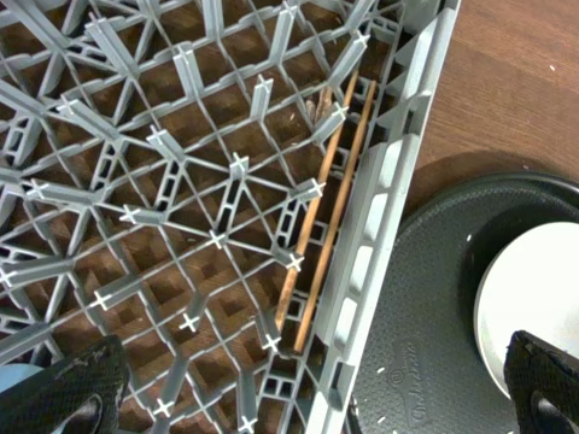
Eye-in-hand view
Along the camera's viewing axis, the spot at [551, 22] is 395mm out.
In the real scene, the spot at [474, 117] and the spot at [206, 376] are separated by 349mm, point to point.
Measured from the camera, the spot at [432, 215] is 366mm away.
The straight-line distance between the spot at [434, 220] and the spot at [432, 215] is 6mm.
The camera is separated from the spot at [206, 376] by 332mm.
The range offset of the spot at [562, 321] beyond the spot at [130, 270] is 55mm.
